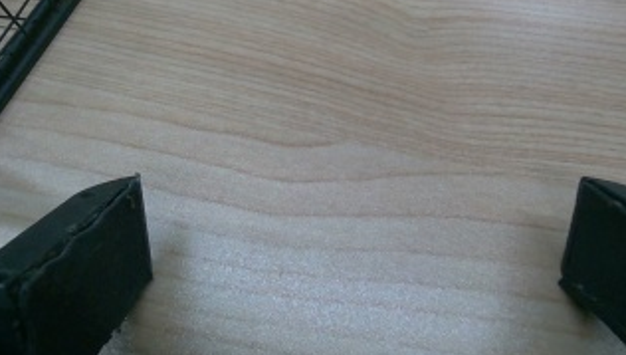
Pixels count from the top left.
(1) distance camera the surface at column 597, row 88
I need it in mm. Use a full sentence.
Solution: From the lens, the surface at column 597, row 88 is about 116 mm away.
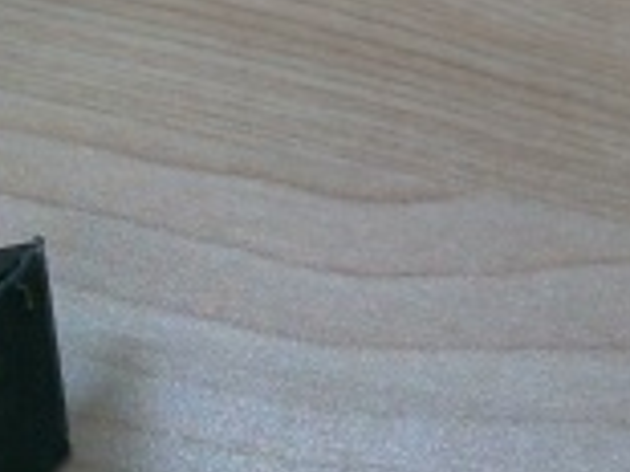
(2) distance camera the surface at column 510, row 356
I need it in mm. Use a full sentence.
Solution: From the lens, the surface at column 510, row 356 is about 98 mm away.
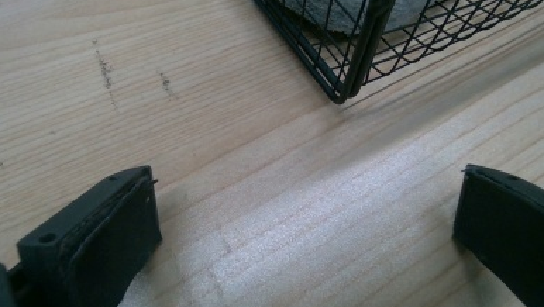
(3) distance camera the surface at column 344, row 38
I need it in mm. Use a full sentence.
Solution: From the lens, the surface at column 344, row 38 is about 135 mm away.
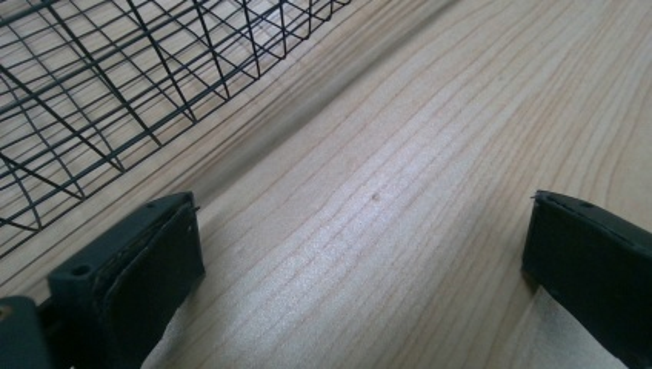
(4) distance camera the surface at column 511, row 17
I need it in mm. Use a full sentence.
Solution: From the lens, the surface at column 511, row 17 is about 143 mm away.
